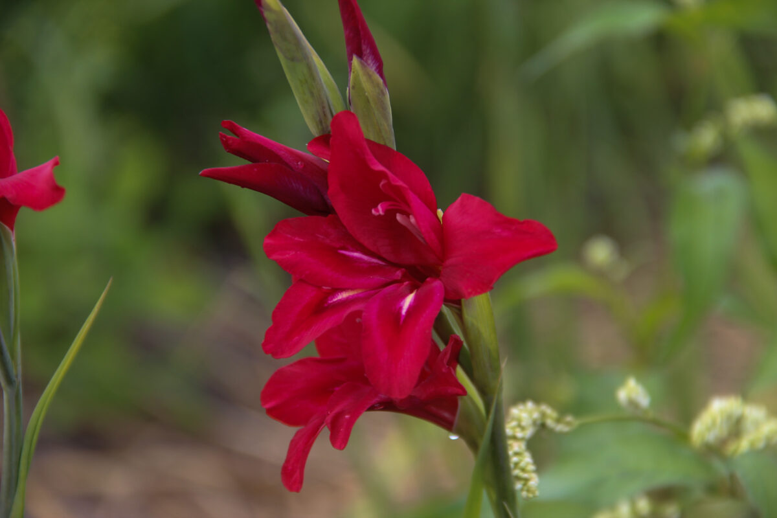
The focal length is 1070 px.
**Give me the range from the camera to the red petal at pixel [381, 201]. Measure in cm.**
29.0 cm.

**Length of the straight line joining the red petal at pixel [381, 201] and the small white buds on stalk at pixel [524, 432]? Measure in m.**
0.080 m.

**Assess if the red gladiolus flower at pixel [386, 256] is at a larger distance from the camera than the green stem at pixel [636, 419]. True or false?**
False.

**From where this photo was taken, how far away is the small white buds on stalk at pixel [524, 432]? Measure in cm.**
30.9 cm.

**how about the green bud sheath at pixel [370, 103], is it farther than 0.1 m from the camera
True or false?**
True.

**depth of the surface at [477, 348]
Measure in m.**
0.280 m.

